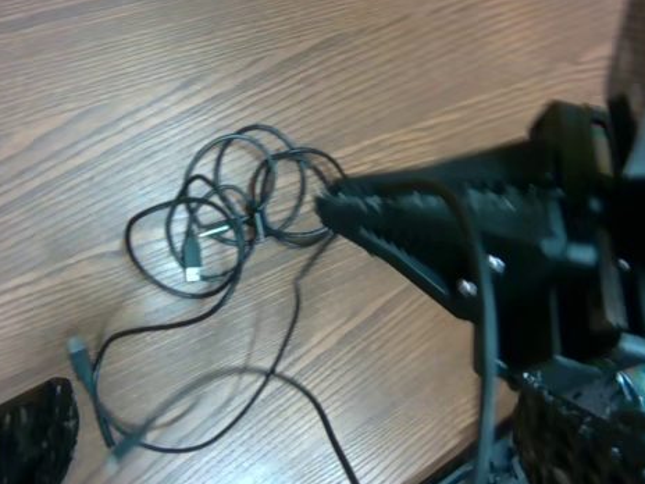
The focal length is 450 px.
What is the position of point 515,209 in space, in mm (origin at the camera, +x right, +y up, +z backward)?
(62, 11, -149)

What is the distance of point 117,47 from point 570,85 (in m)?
0.573

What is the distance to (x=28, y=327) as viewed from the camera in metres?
0.369

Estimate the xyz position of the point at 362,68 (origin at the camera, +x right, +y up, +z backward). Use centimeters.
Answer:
(4.4, 19.3, -50.8)

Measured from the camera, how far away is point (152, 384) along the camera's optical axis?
1.321 feet

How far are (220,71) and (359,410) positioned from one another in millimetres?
377

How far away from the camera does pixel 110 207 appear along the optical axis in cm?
40.0

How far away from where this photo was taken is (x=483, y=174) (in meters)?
0.160

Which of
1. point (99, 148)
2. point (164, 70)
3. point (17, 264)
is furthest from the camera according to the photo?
point (164, 70)

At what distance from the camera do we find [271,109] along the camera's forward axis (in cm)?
46.5

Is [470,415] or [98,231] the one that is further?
[470,415]

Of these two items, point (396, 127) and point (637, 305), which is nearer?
point (637, 305)

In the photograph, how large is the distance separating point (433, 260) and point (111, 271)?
12.53 inches

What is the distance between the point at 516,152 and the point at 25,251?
386 millimetres

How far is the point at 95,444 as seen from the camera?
1.250 ft

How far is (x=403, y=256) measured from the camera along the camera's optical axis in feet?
0.592

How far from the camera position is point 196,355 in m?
0.419

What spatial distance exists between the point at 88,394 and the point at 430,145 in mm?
438

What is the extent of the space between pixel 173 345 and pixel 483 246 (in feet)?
1.106

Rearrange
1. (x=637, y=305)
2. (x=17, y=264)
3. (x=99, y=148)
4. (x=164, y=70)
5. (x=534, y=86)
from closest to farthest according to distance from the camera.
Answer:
(x=637, y=305), (x=17, y=264), (x=99, y=148), (x=164, y=70), (x=534, y=86)

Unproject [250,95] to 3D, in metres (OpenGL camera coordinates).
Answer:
(-0.073, 0.149, -0.458)

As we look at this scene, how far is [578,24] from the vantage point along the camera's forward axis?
0.644 metres
